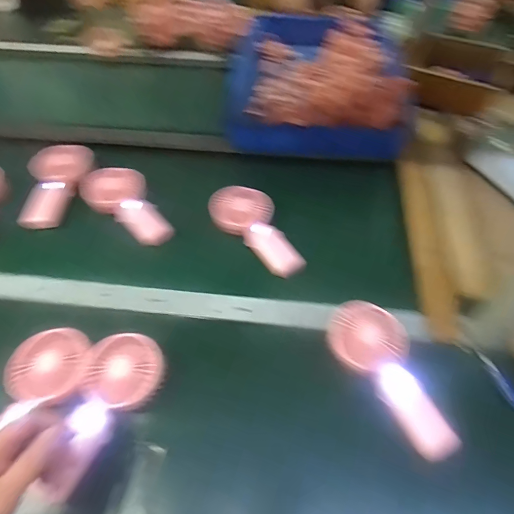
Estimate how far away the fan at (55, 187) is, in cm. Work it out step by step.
Endpoints: (74, 144), (25, 228)
True span ≈ 18.1 cm
Apparent span = √((74 − 25)² + (228 − 144)²) = 97 px
Focal length ≈ 360 px
Distance = focal length × true span / apparent span = 360 × 18.1 / 97 = 67.2 cm
